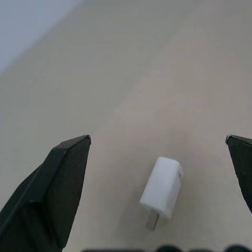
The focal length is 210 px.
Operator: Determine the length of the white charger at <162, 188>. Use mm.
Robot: It's 68 millimetres long.
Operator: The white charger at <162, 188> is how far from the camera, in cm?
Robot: Estimated at 17.3 centimetres.
